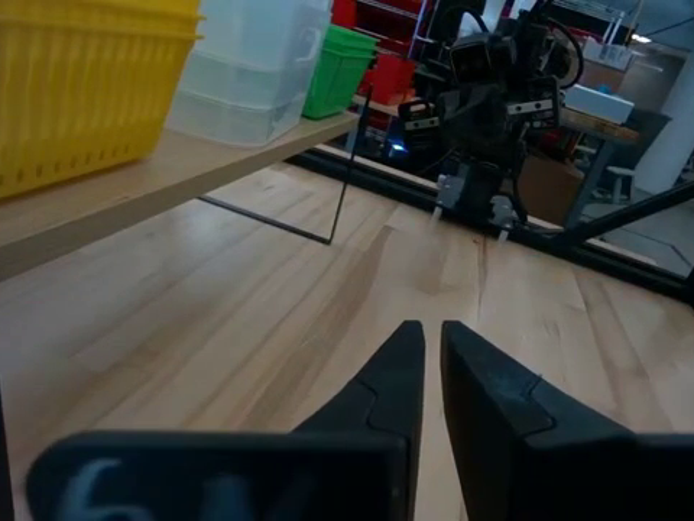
pixel (245,206) camera range: 58 cm
pixel (328,168) to pixel (77,363) dist: 54 cm
far object pixel (473,387) vs pixel (77,363): Pixel (77,363)
farther from viewpoint pixel (291,335) vs pixel (252,178): Pixel (252,178)
more remote of pixel (328,168) and pixel (239,392): Pixel (328,168)
